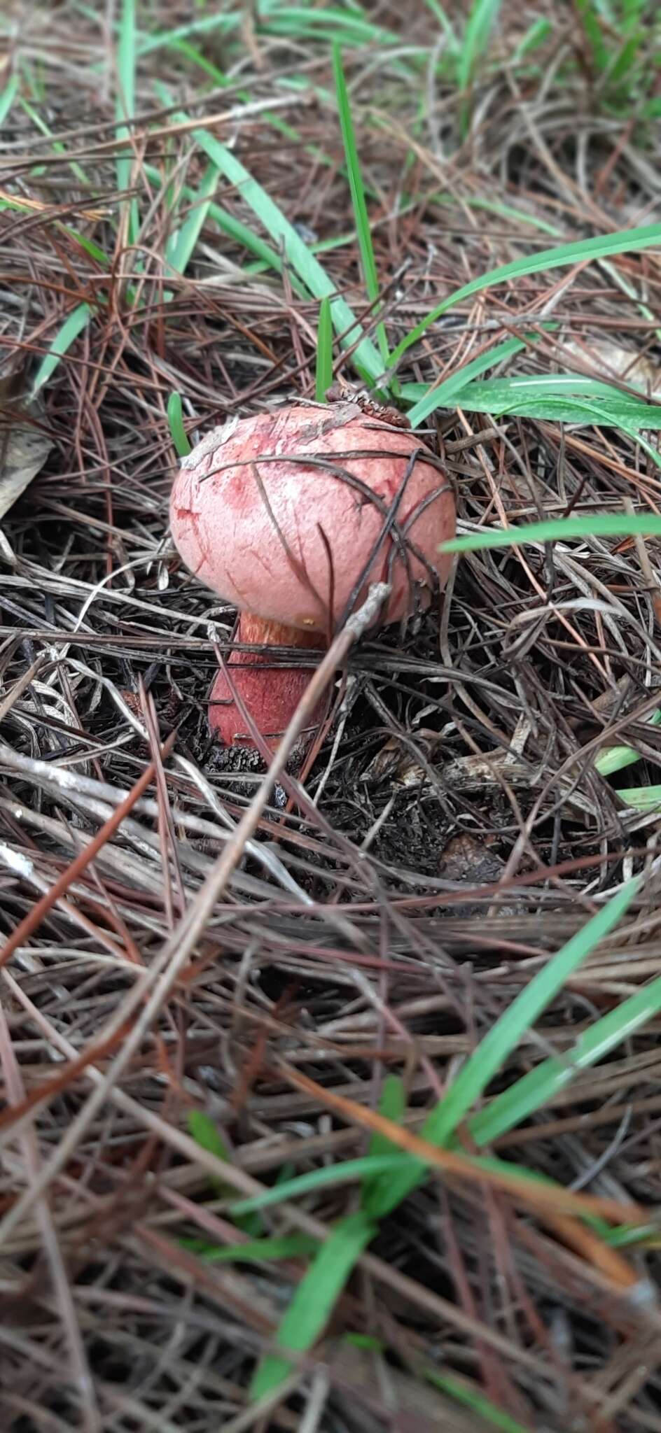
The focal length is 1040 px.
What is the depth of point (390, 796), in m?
0.195
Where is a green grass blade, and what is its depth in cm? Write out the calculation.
Location: (502, 1043)
Opposite edges: (373, 1212), (634, 880)
Span in pixels = √((634 - 373)² + (1212 - 880)²) = 422 px
Actual span ≈ 5.4 cm
Depth = focal length × actual span / span in pixels = 1040 × 5.4 / 422 = 13.3 cm
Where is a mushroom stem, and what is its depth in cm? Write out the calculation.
Location: (260, 682)
Opposite edges: (234, 745), (284, 623)
Span in pixels = √((284 - 234)² + (745 - 623)²) = 132 px
Actual span ≈ 2.5 cm
Depth = focal length × actual span / span in pixels = 1040 × 2.5 / 132 = 19.7 cm
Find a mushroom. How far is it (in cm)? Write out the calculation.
Location: (306, 539)
Opposite edges: (211, 728), (374, 404)
Span in pixels = √((374 - 211)² + (728 - 404)²) = 363 px
Actual span ≈ 6.0 cm
Depth = focal length × actual span / span in pixels = 1040 × 6.0 / 363 = 17.2 cm
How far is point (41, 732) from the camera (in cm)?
19.6
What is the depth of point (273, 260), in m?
0.256
